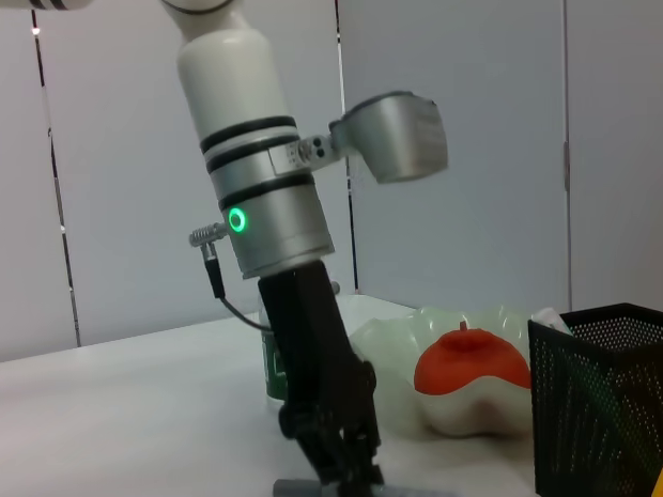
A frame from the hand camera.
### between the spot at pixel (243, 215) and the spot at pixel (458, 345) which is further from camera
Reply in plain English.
My answer is the spot at pixel (458, 345).

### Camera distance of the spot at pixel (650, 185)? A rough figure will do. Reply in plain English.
I'd say 57 centimeters.

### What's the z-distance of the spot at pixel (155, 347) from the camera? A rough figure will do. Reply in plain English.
81 centimeters, roughly.

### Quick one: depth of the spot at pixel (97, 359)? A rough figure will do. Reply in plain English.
Depth: 77 centimeters.

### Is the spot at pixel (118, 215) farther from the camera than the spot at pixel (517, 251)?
Yes

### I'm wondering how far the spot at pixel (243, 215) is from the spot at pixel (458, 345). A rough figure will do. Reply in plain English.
Straight line: 23 centimeters.

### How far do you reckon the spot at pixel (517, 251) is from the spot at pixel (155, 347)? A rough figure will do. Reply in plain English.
Best guess: 45 centimeters.

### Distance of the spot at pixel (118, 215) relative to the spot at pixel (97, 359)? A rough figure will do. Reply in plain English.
The distance is about 20 centimeters.

